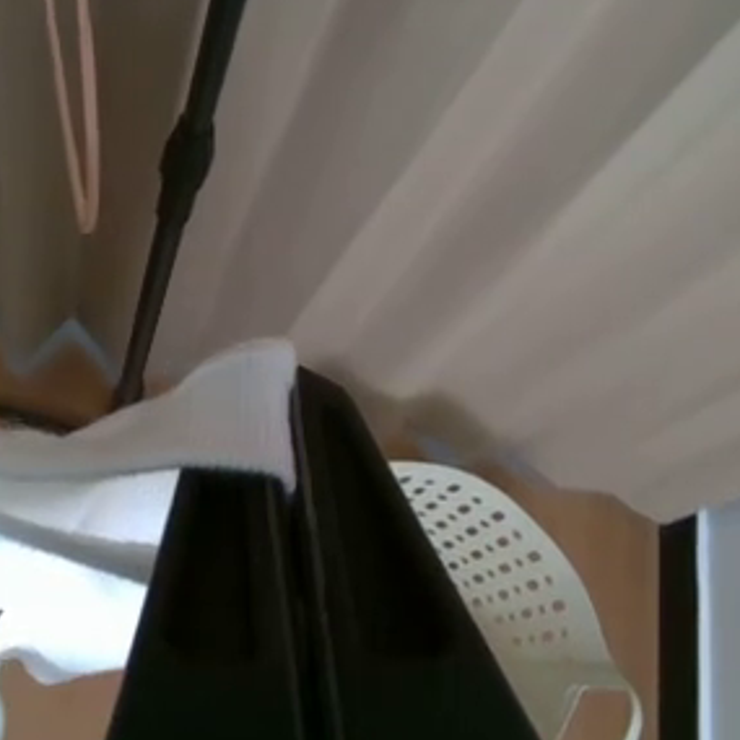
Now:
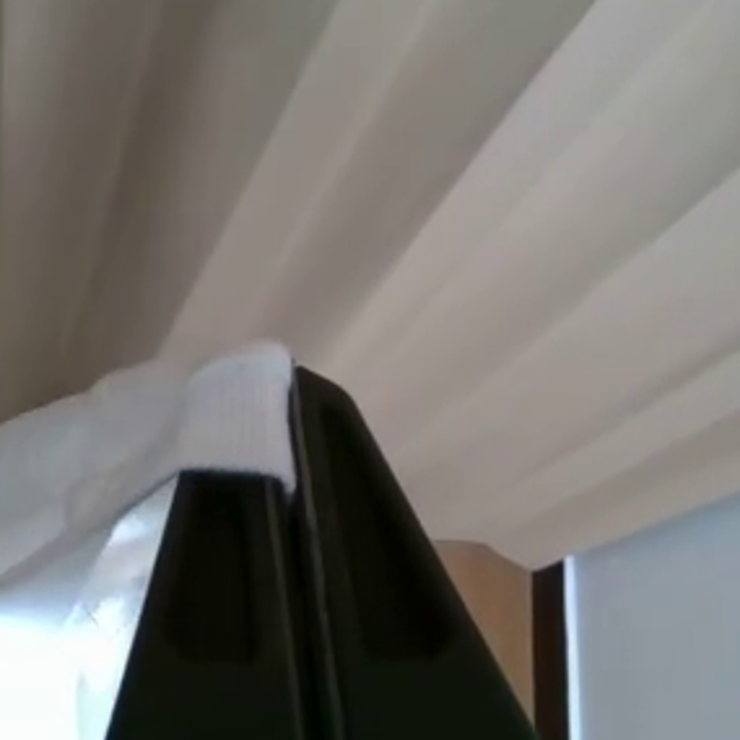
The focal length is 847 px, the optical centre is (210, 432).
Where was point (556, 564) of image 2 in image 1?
[687, 519]
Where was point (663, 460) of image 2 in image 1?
out of view
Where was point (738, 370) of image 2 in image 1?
out of view
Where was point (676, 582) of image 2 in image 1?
out of view
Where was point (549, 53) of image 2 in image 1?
out of view
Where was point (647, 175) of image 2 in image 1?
out of view
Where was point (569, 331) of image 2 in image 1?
out of view
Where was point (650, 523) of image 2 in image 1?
out of view
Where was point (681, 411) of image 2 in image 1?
out of view
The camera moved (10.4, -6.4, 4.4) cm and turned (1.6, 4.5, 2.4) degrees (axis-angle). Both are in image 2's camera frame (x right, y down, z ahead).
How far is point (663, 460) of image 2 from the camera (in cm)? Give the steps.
Match in image 1: out of view, so can't triangulate
Depth by eye ≈ 110.7 cm
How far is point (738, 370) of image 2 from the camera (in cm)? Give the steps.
Match in image 1: out of view, so can't triangulate
Depth by eye ≈ 86.8 cm
